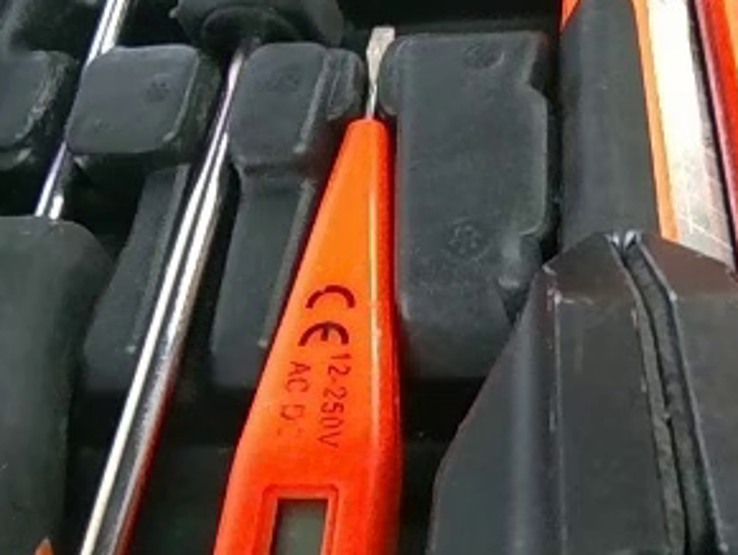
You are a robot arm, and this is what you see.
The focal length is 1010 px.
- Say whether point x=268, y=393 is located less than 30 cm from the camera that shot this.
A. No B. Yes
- B
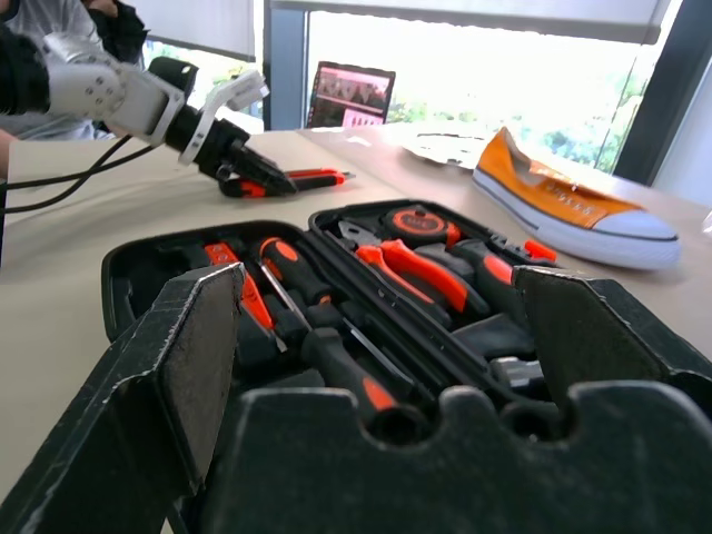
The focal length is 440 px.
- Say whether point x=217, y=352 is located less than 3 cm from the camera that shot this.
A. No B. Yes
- A
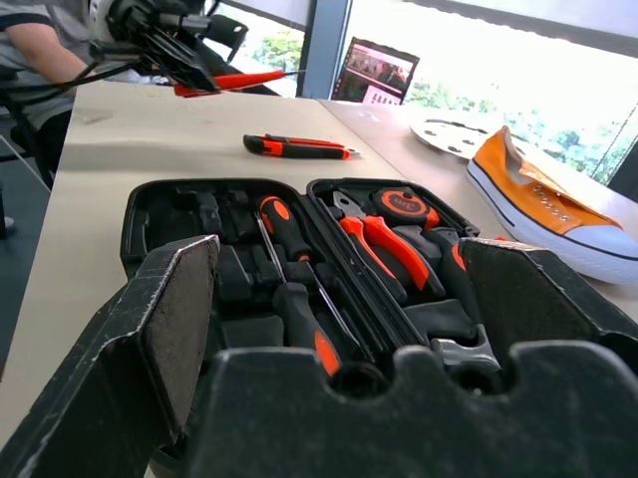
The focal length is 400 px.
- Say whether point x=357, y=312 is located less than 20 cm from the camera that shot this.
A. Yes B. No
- B
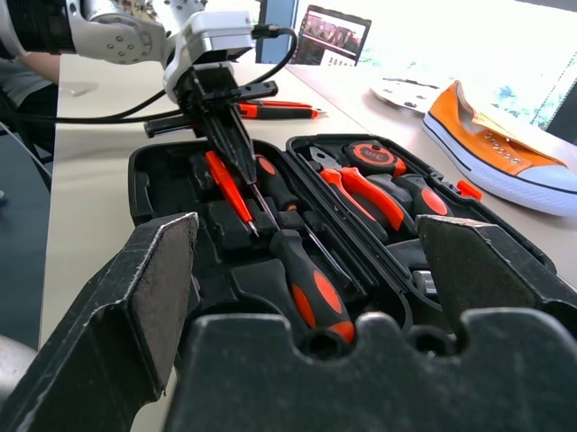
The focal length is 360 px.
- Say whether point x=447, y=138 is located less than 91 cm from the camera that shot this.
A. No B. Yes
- B
